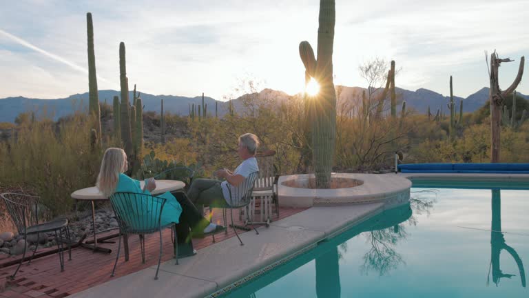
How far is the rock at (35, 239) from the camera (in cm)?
419.7
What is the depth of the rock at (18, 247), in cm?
379.5
